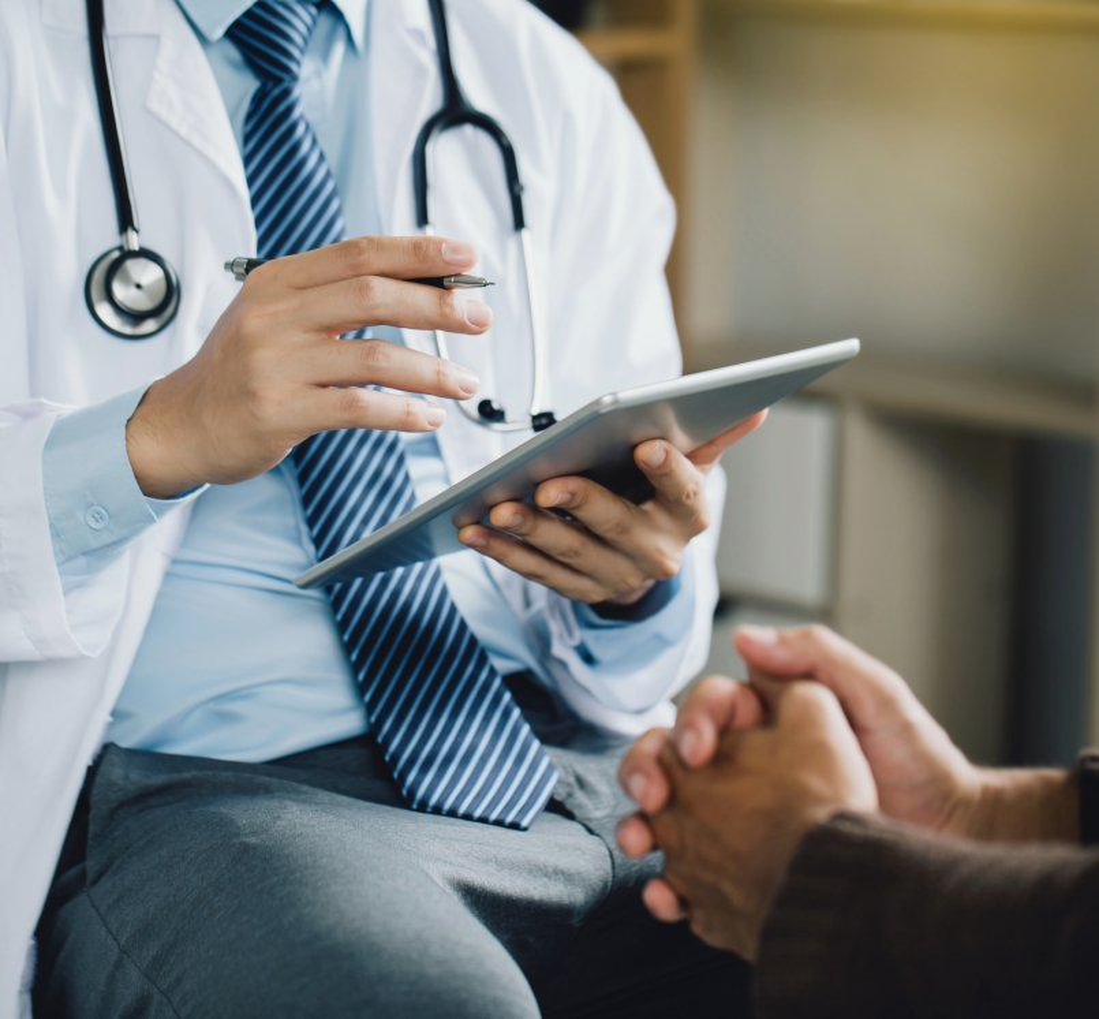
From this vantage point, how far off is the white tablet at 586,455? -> 82.7 centimetres
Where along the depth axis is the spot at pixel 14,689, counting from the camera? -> 91.5 centimetres
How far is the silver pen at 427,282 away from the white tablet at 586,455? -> 10.6 centimetres
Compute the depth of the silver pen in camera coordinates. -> 83.4 centimetres
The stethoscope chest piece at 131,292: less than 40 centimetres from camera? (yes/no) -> no
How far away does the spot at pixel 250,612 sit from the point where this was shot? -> 95.9 centimetres
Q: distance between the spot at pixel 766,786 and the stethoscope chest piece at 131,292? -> 41.5 centimetres
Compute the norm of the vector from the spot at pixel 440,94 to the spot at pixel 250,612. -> 32.9 centimetres
